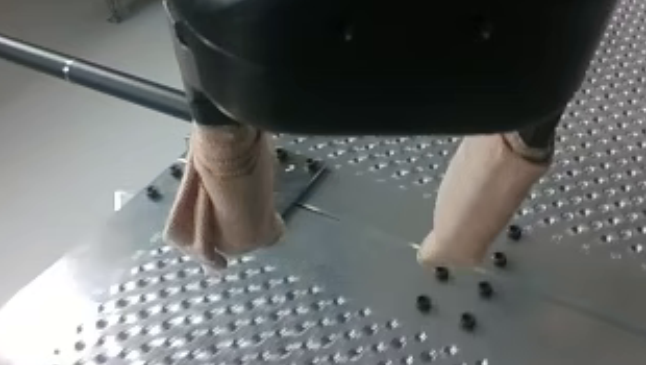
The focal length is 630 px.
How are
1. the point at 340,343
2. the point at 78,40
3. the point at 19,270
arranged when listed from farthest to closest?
the point at 78,40 → the point at 19,270 → the point at 340,343

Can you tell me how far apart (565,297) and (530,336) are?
0.04m

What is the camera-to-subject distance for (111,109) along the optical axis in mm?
1935

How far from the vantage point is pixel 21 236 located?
1531 mm

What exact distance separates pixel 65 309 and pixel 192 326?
9.3 cm

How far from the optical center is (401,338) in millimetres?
397

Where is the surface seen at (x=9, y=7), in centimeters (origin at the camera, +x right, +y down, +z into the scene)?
(-118.3, -66.0, 240.9)

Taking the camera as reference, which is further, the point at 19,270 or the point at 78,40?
the point at 78,40

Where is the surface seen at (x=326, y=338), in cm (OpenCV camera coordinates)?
(0.2, 10.0, 40.1)

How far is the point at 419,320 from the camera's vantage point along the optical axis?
40.5cm

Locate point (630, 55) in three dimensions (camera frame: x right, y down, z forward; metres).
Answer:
(0.302, -0.125, 0.628)

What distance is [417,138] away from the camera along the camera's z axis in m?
0.55

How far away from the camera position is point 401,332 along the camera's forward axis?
1.310ft

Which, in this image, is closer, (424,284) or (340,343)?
(340,343)

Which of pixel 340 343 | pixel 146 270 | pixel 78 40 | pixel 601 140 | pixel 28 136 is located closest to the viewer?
pixel 340 343

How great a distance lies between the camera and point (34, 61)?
29.00 inches

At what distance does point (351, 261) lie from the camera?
447 mm

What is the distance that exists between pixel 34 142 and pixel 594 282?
1739mm

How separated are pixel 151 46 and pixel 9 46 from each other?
4.559 feet

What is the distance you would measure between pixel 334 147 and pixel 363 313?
0.586 ft

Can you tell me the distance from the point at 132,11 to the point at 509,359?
221.6 cm

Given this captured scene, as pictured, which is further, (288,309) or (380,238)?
(380,238)

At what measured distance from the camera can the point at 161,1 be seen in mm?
2351
